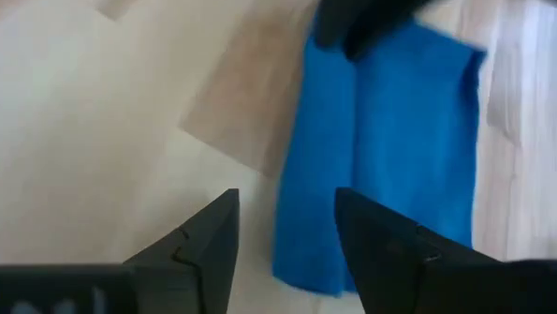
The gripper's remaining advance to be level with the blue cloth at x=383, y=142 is fifty-five millimetres.
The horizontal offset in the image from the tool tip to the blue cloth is fifty-four millimetres to the right.
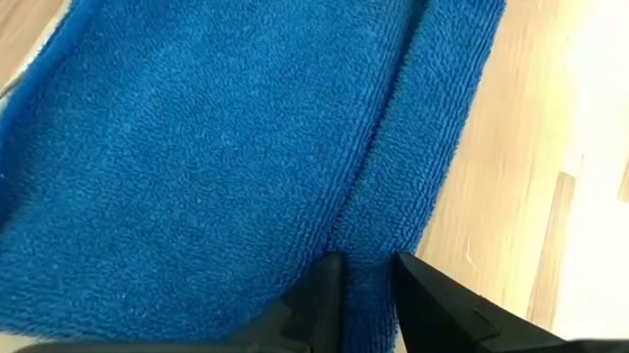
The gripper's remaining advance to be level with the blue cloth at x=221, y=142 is nine millimetres.
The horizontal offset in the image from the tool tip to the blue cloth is forty-two millimetres to the left.
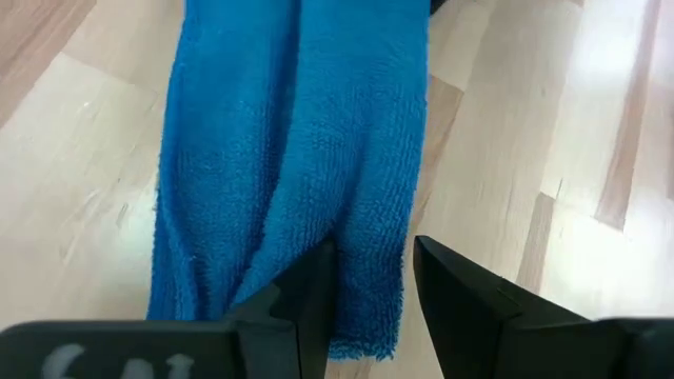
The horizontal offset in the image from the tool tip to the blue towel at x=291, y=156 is twenty-five millimetres to the left.
